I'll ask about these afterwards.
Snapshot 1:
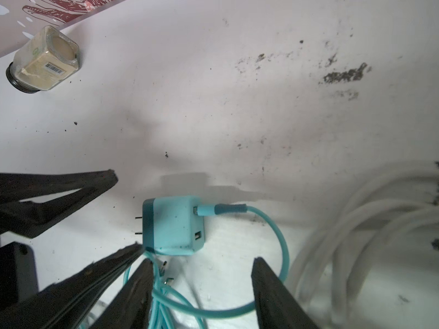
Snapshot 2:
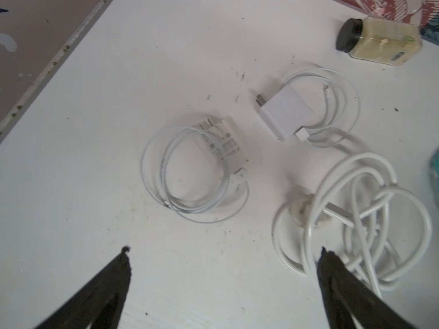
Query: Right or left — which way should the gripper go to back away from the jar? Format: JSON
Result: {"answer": "left"}
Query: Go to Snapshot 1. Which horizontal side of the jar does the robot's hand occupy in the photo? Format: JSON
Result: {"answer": "right"}
